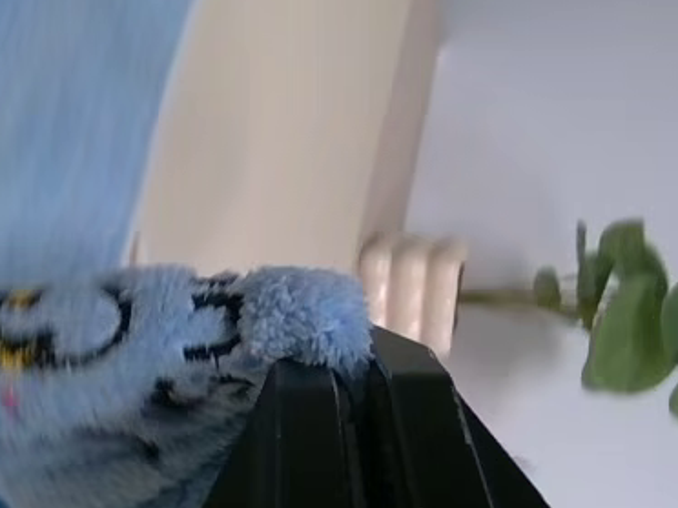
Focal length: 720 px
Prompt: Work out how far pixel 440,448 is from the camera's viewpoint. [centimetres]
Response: Roughly 6.8 cm

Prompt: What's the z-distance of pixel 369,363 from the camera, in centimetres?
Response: Roughly 8.3 cm

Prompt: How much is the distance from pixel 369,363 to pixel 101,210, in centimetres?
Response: Roughly 12.1 cm

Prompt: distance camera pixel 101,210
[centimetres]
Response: Roughly 18.3 cm

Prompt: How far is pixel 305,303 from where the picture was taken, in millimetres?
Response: Roughly 86 mm

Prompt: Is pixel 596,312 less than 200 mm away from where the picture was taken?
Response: No

